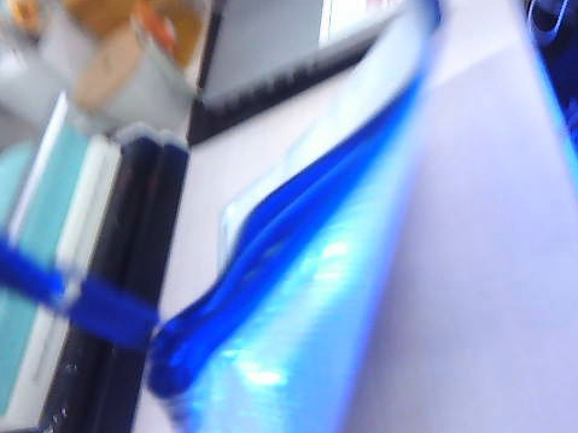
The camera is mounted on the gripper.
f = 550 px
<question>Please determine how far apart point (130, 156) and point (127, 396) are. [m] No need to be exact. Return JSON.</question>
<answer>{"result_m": 0.22}</answer>
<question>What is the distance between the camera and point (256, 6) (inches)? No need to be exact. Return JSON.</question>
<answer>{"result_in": 22}</answer>
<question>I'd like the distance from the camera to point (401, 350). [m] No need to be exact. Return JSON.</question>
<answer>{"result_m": 0.29}</answer>
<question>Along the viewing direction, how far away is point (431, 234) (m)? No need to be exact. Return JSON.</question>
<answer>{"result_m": 0.32}</answer>
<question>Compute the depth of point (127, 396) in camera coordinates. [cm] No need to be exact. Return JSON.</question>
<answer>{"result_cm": 40}</answer>
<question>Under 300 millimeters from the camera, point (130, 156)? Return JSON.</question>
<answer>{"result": false}</answer>
